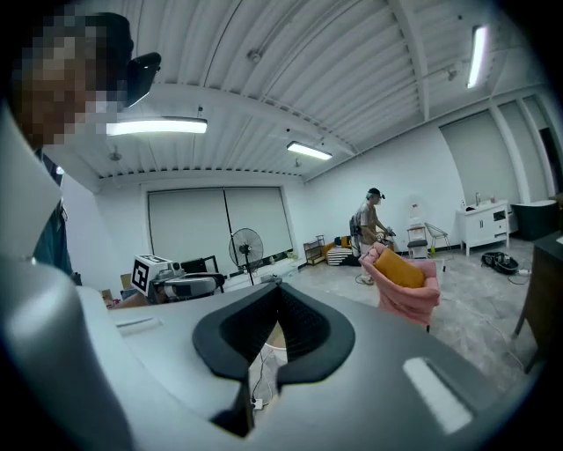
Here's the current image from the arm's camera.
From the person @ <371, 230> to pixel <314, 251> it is 8.6 ft.
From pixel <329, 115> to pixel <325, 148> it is 3.7 ft.
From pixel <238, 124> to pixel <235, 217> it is 7.2 ft.
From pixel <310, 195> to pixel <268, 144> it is 8.7 ft.
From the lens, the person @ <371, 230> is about 6.3 ft away.
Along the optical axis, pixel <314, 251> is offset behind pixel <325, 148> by 4.7 ft.
